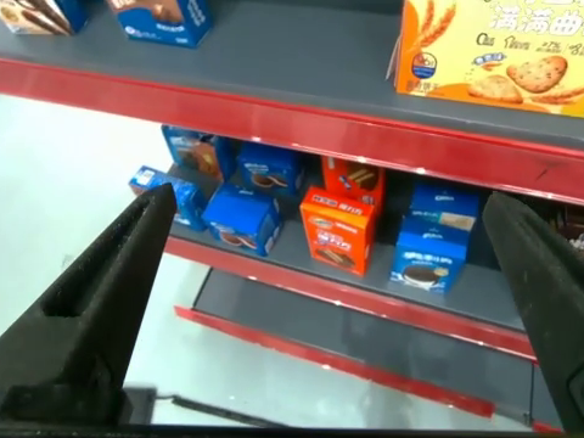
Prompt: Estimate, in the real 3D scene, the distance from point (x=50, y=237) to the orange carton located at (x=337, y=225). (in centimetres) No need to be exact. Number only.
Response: 135

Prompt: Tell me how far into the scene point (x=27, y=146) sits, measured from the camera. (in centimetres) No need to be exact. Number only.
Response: 177

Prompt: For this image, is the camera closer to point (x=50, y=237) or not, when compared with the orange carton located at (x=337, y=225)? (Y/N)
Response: N

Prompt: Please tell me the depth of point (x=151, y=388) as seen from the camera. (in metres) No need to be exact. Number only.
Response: 1.14

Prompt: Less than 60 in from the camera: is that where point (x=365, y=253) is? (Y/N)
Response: Y

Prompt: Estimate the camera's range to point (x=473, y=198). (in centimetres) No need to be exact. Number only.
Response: 60

